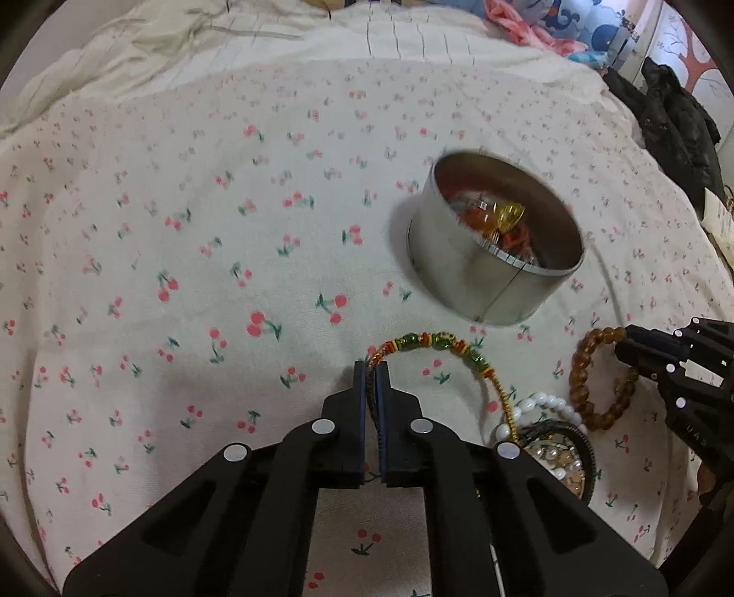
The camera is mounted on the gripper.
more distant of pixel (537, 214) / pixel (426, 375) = pixel (537, 214)
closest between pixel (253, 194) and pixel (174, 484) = pixel (174, 484)
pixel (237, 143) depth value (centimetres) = 18.0
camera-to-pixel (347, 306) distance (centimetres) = 13.8
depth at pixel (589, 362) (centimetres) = 14.0
